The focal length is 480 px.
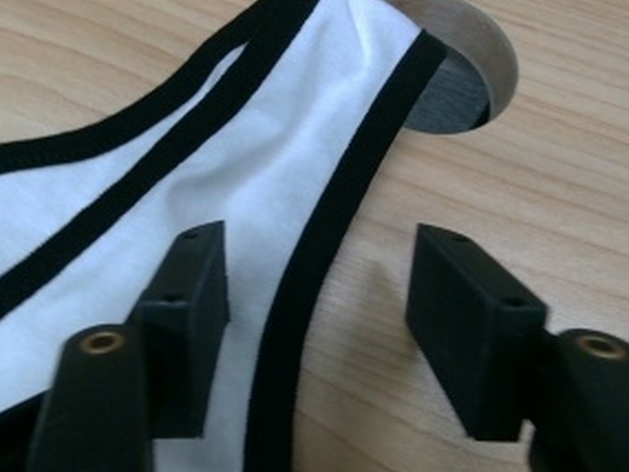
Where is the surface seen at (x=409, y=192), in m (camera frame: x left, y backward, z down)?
(-0.024, -0.125, -0.011)

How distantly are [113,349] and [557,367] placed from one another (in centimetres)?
6.0

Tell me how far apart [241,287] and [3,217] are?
6.1cm

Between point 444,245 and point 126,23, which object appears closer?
point 444,245

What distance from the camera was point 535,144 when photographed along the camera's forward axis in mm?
134

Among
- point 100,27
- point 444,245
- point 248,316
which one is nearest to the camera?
point 444,245

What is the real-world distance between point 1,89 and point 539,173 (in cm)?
14.5

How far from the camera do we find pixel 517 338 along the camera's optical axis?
0.071m

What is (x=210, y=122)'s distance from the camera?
125 mm

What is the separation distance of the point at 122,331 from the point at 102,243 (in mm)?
52

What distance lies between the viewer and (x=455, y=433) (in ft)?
0.347

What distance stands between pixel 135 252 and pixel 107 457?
0.071m

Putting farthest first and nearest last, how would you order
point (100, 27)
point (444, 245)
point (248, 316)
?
point (100, 27), point (248, 316), point (444, 245)

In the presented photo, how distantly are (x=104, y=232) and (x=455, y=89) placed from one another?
0.107 metres

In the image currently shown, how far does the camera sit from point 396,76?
0.135 m

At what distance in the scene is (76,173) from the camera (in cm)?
11.6

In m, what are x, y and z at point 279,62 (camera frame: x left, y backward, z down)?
(0.010, -0.133, -0.048)

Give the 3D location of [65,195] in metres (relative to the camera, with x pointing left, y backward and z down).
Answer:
(0.062, -0.114, -0.010)

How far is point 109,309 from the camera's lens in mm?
103

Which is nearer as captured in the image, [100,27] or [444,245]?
[444,245]

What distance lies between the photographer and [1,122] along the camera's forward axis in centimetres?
11.9

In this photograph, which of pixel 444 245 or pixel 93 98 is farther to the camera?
pixel 93 98

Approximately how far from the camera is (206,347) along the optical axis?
7.5cm
